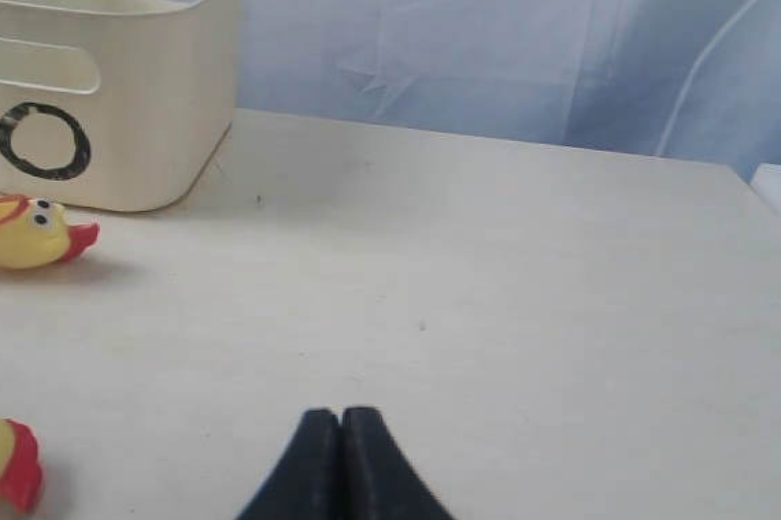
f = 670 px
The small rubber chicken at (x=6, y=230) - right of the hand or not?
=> No
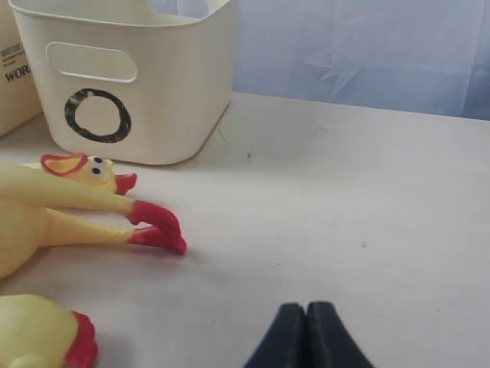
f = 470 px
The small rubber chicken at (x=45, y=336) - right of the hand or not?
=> No
